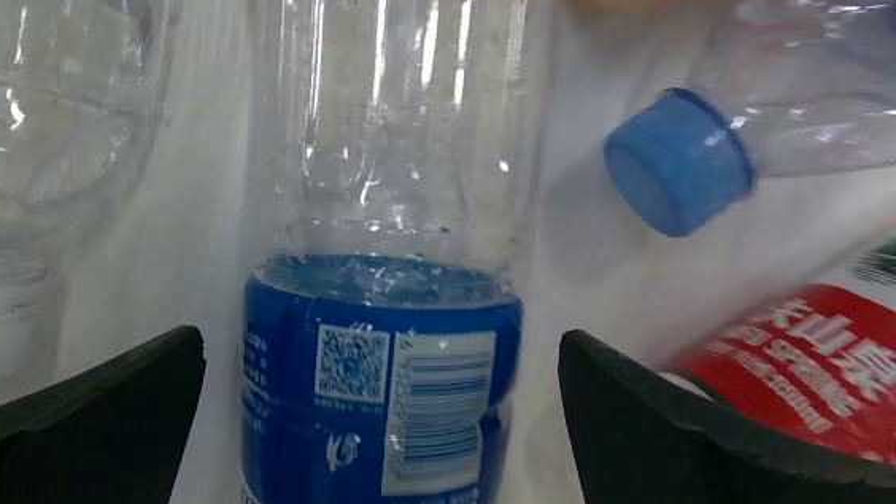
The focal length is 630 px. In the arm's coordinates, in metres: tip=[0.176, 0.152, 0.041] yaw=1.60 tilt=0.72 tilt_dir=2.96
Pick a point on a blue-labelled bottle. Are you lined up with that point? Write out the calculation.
Blue-labelled bottle: pixel (380, 410)
Going straight down, the gripper lands at: (377, 342)
Offset right in the image ≈ -0.003 m
Offset up in the image ≈ -0.004 m
Image right, in the arm's axes = (cos(yaw), sin(yaw)) = (cos(1.60), sin(1.60)) = (-0.029, 1.000)
Image up, in the arm's axes = (-sin(yaw), cos(yaw)) = (-1.000, -0.029)
Move = offset right * image right + offset up * image up = -0.003 * (-0.029, 1.000) + (-0.004) * (-1.000, -0.029) = (0.004, -0.003) m
Target = tip + move = (0.176, 0.152) + (0.004, -0.003) = (0.180, 0.149) m
Distance to move = sqrt(0.004^2 + (-0.003)^2) = 0.005 m
Lined up (within 0.02 m)? 0.005 < 0.02, so yes
